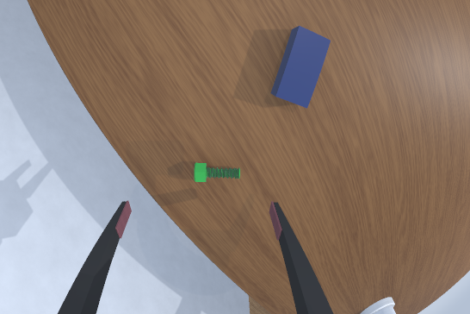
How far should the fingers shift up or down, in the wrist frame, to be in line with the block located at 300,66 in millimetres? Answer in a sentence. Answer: The gripper's vertical error to the block located at 300,66, expressed in its own frame, is 98 millimetres up.
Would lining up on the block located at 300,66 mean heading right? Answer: Yes.
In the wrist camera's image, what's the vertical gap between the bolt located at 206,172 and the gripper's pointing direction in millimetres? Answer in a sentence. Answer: The up/down offset of the bolt located at 206,172 from the tool axis, in the gripper frame, is 12 millimetres up.
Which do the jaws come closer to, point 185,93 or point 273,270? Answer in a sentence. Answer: In the comparison of point 185,93 and point 273,270, the gripper's nearest is point 185,93.
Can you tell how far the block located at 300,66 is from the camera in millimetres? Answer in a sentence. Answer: The z-distance from the camera to the block located at 300,66 is 139 millimetres.
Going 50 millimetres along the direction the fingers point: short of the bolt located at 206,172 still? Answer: No.
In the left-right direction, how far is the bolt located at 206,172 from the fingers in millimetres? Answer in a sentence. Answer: To be in line with the bolt located at 206,172, the fingertips should slide 5 millimetres right.
